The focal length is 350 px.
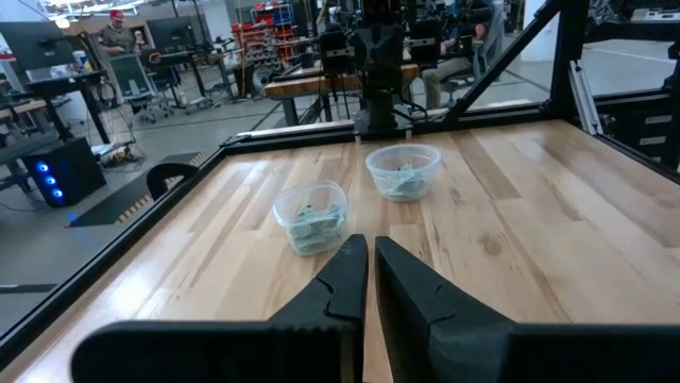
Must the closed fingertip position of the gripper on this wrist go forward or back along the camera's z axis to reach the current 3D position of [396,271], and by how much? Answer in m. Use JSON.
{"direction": "back", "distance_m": 0.025}

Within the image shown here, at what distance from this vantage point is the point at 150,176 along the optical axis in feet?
2.16

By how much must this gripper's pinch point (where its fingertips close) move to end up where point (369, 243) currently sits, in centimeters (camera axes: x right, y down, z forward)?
(2.2, 3.9, 30.7)

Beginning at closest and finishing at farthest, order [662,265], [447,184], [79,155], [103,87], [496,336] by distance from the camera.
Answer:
1. [496,336]
2. [662,265]
3. [447,184]
4. [79,155]
5. [103,87]

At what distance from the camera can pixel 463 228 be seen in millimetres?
416

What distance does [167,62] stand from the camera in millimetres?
4168

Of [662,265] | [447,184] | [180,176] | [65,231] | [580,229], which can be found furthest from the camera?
[65,231]

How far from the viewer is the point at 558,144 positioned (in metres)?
0.59

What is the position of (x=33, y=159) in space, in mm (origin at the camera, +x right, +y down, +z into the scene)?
(-2380, -273, 2619)

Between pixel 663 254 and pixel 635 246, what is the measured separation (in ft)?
0.07

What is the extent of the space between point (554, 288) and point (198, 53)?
4.82 m

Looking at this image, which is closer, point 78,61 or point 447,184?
point 447,184

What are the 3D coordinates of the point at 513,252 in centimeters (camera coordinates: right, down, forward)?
(18.2, 6.2, 36.5)

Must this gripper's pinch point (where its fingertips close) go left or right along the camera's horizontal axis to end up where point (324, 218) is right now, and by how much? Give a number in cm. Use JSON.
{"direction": "left", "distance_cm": 3.1}

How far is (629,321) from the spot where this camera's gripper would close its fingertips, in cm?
28.7

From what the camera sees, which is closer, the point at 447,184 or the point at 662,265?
the point at 662,265

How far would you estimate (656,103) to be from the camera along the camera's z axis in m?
0.63

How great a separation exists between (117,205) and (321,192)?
2737 millimetres

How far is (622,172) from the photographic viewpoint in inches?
18.60

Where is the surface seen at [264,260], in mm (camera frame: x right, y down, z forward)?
(-96, 80, 419)

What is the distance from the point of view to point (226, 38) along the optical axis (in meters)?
4.36

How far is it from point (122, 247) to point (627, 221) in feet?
2.11

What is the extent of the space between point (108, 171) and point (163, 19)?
200.0 centimetres

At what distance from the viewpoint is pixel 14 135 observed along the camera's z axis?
3.15m

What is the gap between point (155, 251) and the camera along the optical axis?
0.48 m

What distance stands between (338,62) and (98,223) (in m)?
2.51

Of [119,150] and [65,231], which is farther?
[119,150]
